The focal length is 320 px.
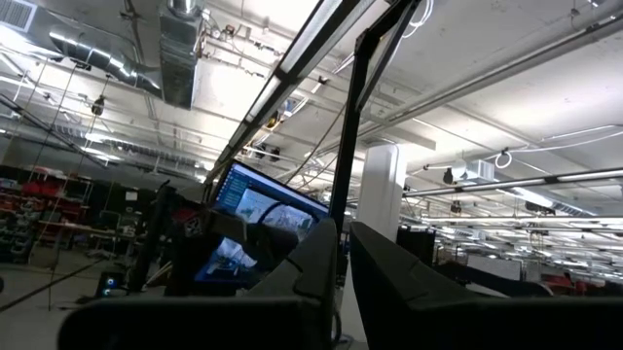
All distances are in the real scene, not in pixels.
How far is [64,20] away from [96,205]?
7.924ft

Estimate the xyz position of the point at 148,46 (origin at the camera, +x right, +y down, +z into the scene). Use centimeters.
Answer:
(-118.2, -94.4, 222.8)

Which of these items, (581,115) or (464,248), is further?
(464,248)

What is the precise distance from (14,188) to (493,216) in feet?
19.24

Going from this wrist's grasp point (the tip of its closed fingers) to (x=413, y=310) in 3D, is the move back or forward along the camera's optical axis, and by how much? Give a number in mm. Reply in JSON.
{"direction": "back", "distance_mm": 54}

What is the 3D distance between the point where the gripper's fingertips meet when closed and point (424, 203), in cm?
441.1

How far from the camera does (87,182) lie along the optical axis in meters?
3.92

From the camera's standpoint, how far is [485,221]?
4133mm

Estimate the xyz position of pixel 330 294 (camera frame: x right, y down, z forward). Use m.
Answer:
(0.004, 0.026, 0.070)

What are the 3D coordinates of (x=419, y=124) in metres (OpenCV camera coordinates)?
(0.843, -0.430, 2.531)

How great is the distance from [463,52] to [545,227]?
11.660 feet

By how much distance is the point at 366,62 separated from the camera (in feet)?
2.23

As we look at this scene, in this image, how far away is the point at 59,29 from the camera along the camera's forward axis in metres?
2.18

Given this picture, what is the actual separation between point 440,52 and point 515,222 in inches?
132.71

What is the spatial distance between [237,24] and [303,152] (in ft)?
5.95

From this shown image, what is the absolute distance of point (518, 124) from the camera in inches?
86.11

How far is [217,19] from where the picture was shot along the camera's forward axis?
1.91m

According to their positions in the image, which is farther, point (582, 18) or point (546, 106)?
point (546, 106)

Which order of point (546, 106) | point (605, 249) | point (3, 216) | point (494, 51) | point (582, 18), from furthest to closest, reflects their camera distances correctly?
point (605, 249) > point (3, 216) > point (546, 106) > point (494, 51) > point (582, 18)

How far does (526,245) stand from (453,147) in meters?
2.48

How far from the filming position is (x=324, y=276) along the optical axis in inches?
2.62

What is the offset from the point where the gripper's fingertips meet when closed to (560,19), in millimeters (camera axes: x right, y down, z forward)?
(1054, -705, 1239)

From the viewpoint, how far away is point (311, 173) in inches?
149.21

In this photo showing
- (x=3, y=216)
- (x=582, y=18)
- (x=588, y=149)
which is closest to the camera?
(x=582, y=18)

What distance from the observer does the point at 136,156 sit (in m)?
4.14

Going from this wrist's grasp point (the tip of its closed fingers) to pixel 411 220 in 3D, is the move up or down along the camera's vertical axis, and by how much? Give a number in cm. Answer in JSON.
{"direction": "down", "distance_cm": 55.3}

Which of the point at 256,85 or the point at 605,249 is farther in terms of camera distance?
the point at 605,249
